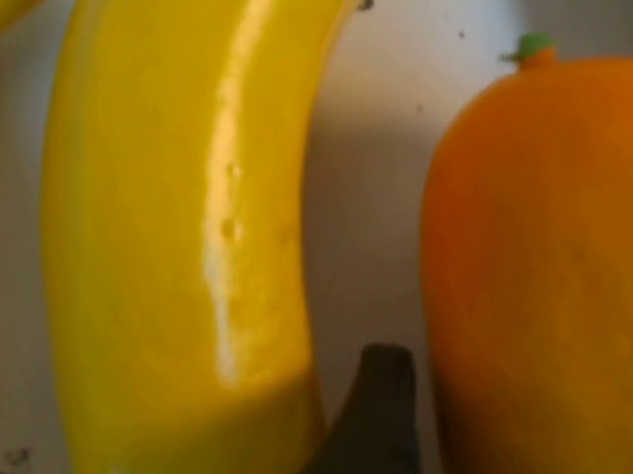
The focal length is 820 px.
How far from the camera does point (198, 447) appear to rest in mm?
99

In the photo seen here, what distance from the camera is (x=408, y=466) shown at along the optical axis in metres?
0.078

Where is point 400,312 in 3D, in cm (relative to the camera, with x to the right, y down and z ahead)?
(1.4, 1.3, 14.0)

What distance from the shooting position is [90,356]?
0.100 m

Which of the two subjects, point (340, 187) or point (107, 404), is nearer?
point (107, 404)

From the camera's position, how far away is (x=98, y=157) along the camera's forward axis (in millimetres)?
100

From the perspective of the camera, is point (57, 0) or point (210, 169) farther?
point (57, 0)

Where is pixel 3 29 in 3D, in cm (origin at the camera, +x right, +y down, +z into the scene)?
(-4.9, -3.3, 13.3)

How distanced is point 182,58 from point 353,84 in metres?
0.046

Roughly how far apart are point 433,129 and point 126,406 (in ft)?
0.234

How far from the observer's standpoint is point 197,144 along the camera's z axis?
10.1 cm

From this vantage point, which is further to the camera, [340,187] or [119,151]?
[340,187]

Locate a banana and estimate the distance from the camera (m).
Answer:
(186,241), 0.100 m

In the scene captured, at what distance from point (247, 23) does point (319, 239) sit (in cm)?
4.7

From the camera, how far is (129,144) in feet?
0.328

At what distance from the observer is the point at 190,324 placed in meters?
0.099

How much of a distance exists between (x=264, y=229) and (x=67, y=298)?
0.025 m

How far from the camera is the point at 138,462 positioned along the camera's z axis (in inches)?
3.89
